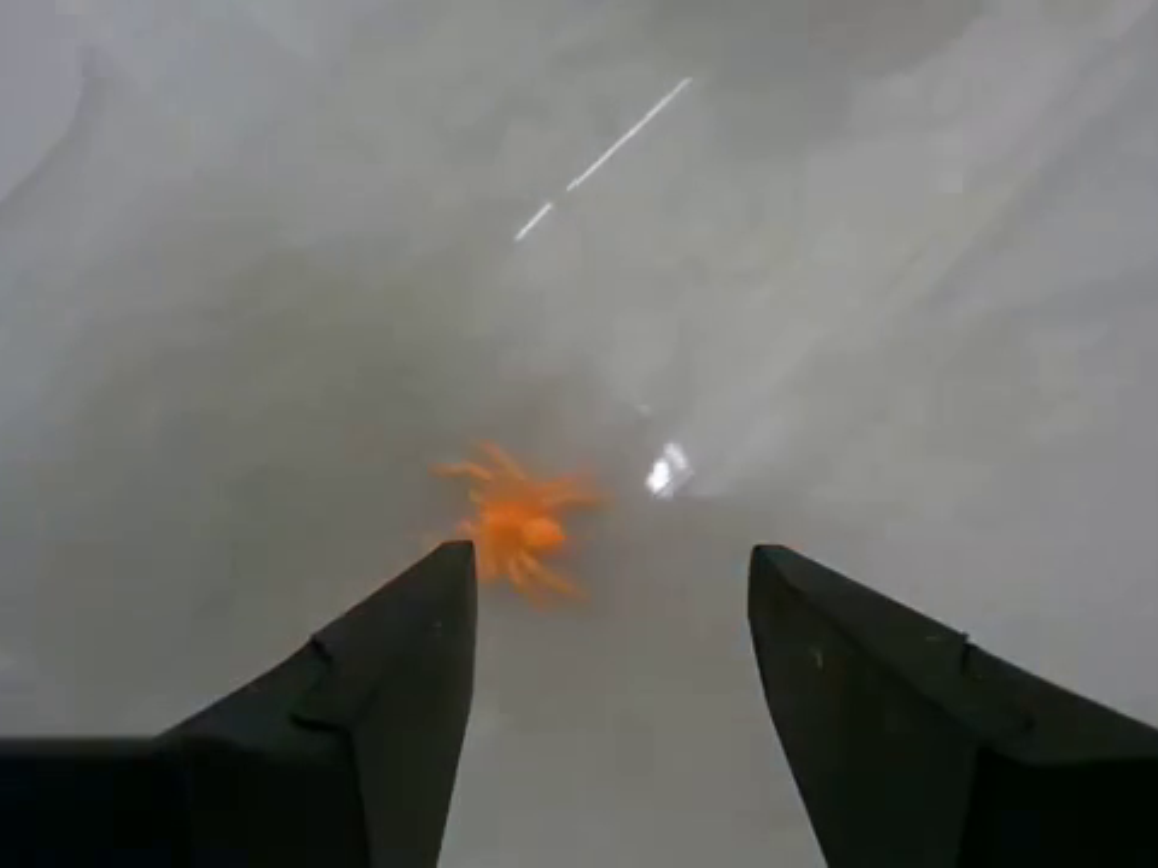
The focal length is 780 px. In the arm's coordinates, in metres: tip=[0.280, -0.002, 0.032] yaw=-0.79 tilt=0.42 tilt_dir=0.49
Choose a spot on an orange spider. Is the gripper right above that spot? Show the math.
Orange spider: pixel (519, 519)
Going straight down, the gripper lands at: (572, 552)
Gap right in the picture: about -0.011 m
Gap up in the picture: about 0.006 m
Picture right, in the arm's axes = (cos(yaw), sin(yaw)) = (cos(-0.79), sin(-0.79)) = (0.704, -0.710)
Picture up, in the arm's axes = (-sin(yaw), cos(yaw)) = (0.710, 0.704)
Move = gap right * picture right + gap up * picture up = -0.011 * (0.704, -0.710) + 0.006 * (0.710, 0.704) = (-0.003, 0.012) m
Target = tip + move = (0.280, -0.002) + (-0.003, 0.012) = (0.277, 0.010) m
Distance to move = sqrt((-0.003)^2 + 0.012^2) = 0.012 m
Lined up (within 0.02 m)? 0.012 < 0.02, so yes
